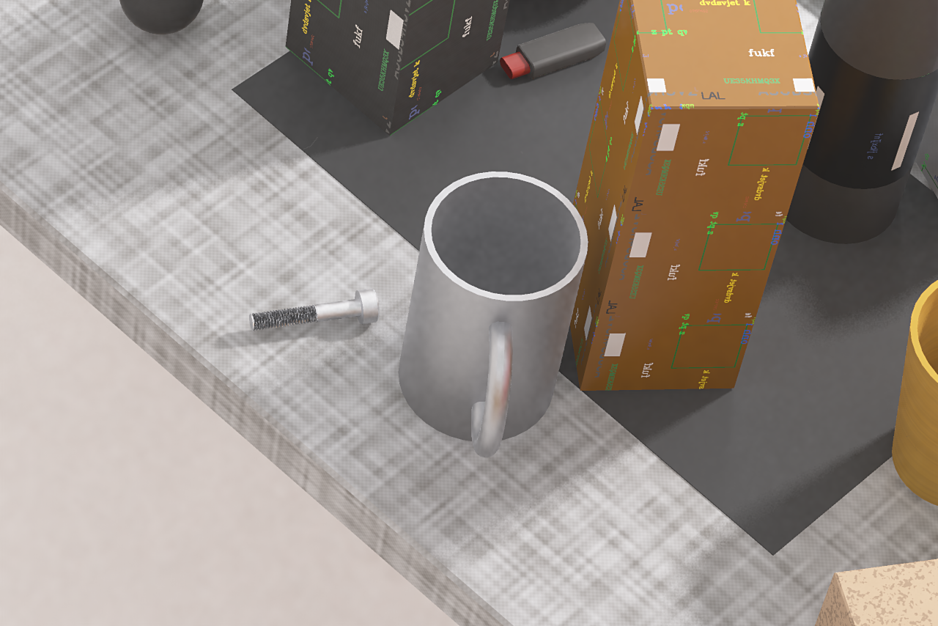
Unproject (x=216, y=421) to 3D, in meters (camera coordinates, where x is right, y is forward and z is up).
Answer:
(-0.188, 2.651, -0.081)

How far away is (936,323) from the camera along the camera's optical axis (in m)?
1.533

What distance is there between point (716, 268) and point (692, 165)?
0.072 metres

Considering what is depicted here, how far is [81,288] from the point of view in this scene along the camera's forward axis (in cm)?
159.7

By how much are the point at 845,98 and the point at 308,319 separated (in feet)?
0.835

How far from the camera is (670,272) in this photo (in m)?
1.505

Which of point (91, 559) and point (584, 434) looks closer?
point (584, 434)

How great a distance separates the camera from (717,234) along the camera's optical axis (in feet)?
4.880

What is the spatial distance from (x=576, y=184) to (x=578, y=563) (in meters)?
0.208

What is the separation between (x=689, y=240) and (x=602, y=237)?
0.043 meters

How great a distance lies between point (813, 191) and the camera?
5.305ft

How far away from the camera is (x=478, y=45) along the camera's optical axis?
5.415 feet

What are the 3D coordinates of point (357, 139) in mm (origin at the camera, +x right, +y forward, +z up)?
(-51, 1640, 80)

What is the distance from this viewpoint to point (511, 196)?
1.515 metres

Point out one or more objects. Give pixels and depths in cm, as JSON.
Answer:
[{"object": "mug", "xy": [480, 336], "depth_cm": 148.6}, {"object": "plug", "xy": [555, 51], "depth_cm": 167.4}]

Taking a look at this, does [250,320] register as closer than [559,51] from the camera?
Yes

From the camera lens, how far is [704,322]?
1.537m

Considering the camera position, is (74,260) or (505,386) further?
(74,260)
